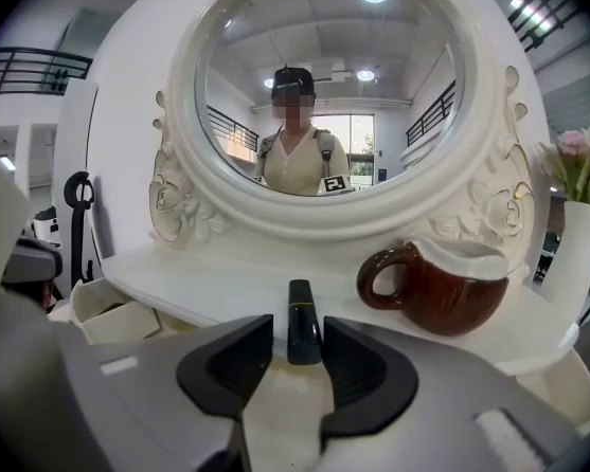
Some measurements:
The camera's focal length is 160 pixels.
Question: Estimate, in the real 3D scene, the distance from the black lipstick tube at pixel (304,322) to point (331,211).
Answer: approx. 11 cm

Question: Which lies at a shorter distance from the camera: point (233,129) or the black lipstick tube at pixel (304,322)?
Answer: the black lipstick tube at pixel (304,322)

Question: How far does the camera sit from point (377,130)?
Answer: approx. 383 cm

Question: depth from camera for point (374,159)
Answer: approx. 406 cm

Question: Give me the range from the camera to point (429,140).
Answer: approx. 281 cm

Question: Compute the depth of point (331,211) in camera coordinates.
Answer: approx. 17 cm

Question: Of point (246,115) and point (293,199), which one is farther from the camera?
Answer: point (246,115)

